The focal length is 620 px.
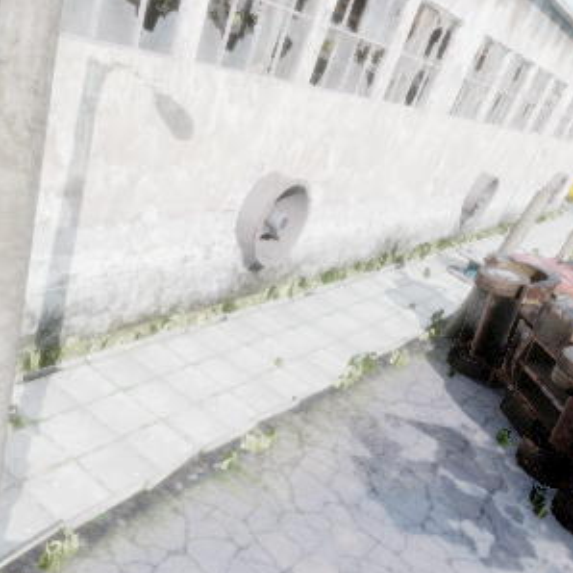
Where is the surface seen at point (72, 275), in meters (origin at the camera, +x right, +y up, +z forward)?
(-3.96, 0.17, 10.96)

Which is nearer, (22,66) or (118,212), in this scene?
(22,66)

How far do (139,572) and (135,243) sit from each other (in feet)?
21.8

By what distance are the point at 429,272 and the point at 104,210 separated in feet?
52.7

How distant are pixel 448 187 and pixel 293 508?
20294mm

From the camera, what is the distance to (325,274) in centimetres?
1997

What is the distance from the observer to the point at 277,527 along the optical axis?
29.7ft

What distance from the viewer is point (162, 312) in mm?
13938

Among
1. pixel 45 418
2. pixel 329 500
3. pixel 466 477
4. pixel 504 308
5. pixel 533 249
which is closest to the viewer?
pixel 45 418

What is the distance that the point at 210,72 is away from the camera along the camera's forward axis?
464 inches

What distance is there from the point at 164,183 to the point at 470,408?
8.97m

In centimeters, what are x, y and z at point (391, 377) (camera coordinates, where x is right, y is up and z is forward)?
(247, -232, 1537)

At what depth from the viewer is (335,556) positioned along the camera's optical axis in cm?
894

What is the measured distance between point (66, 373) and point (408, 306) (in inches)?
498

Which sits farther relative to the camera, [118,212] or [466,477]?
[466,477]

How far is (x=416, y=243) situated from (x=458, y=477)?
53.5ft

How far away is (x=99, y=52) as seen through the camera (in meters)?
9.48

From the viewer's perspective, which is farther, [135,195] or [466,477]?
[466,477]

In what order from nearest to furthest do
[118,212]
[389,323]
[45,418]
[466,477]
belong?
1. [45,418]
2. [118,212]
3. [466,477]
4. [389,323]

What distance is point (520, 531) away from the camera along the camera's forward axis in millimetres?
11261

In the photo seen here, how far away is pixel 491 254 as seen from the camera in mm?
17862

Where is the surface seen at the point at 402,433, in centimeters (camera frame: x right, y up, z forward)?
(237, -314, 1304)

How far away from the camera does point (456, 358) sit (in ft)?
56.5
